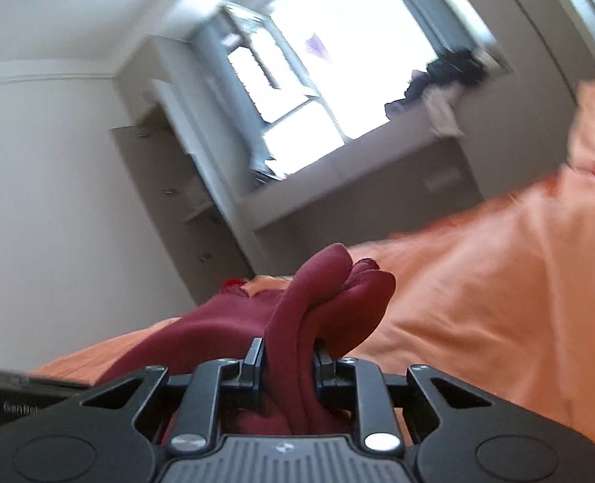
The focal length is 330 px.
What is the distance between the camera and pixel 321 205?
2.375 metres

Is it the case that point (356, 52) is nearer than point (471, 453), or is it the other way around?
point (471, 453)

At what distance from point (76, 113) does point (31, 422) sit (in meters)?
2.588

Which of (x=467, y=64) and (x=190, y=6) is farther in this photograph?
(x=190, y=6)

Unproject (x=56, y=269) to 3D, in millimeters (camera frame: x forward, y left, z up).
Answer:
(1476, 1339, -129)

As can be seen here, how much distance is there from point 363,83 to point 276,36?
788 millimetres

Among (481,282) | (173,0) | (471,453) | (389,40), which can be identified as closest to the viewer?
(471,453)

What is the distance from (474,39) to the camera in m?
1.520

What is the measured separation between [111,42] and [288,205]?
80.51 inches

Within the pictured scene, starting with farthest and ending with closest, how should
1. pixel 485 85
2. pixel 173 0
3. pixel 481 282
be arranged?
1. pixel 173 0
2. pixel 485 85
3. pixel 481 282

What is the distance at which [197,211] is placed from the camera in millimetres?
2316

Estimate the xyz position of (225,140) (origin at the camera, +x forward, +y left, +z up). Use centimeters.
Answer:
(225.9, 51.2, 73.2)

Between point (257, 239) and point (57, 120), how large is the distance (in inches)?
66.14

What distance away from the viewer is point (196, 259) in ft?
7.676

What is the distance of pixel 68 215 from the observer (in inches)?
64.75

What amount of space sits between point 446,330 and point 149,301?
6.506ft

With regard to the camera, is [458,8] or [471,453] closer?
[471,453]

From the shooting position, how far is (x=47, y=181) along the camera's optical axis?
5.164ft

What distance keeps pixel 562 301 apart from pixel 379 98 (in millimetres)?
2398

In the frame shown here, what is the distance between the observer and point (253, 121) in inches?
91.46

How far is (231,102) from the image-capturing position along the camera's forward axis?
92.39 inches

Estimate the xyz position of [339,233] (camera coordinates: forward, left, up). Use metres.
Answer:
(2.394, -0.302, 0.063)

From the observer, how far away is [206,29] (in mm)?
2261
